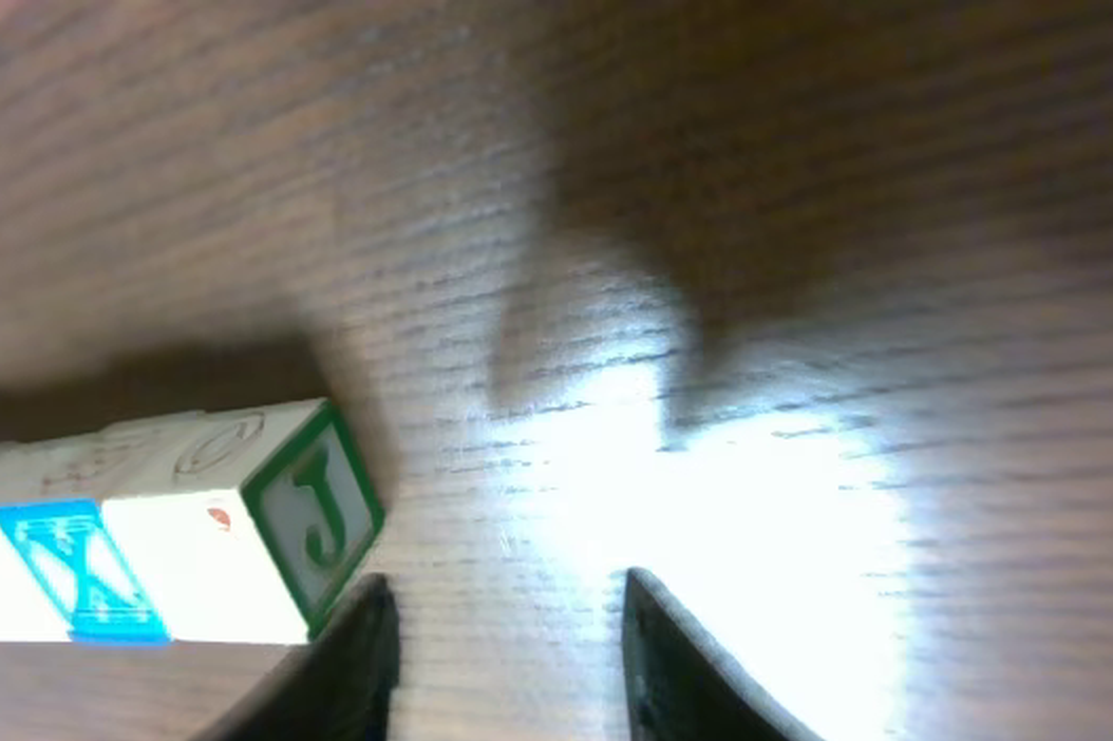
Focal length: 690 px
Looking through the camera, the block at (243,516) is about 10.2 cm away.
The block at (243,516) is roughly 4.4 cm across.
